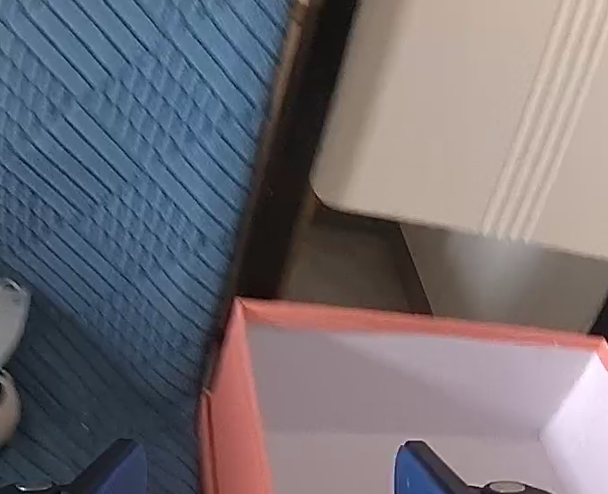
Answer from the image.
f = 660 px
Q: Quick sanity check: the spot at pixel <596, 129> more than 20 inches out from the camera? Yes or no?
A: No.
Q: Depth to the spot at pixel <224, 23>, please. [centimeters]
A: 34.3 centimeters.
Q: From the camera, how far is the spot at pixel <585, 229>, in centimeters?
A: 46.4 centimeters.
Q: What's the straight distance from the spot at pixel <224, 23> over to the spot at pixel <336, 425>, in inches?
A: 11.8 inches.
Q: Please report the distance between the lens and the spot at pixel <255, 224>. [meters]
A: 0.404 meters.
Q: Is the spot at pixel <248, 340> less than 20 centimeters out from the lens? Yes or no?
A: No.
